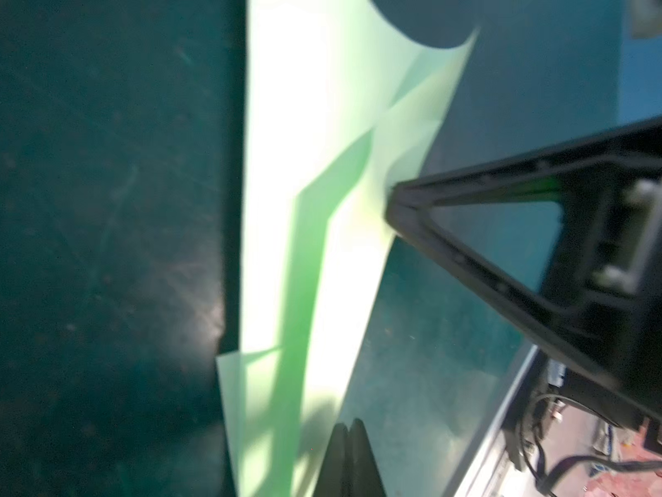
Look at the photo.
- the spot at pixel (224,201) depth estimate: 7.4 centimetres.
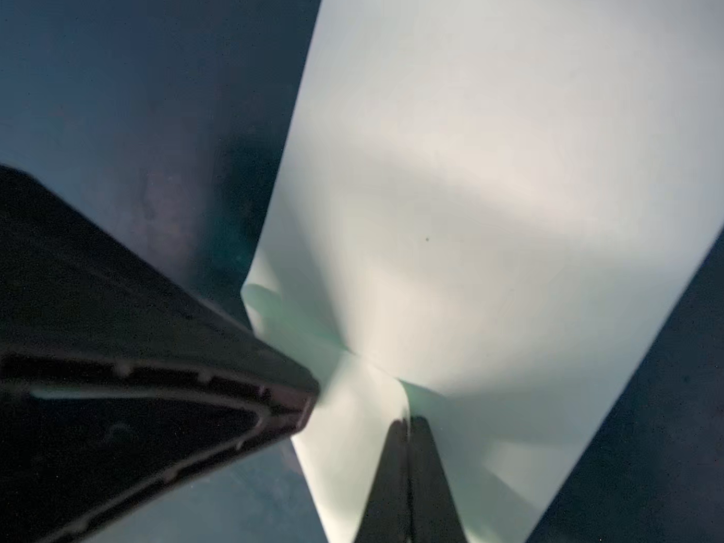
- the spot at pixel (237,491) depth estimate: 13.6 centimetres.
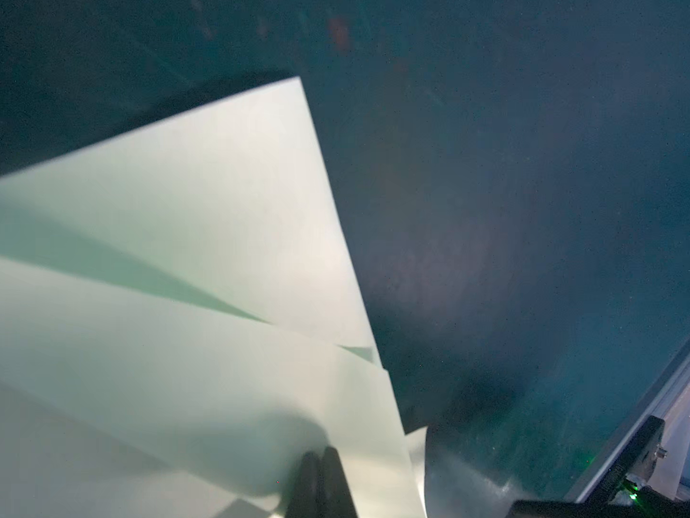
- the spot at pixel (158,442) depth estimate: 6.6 centimetres.
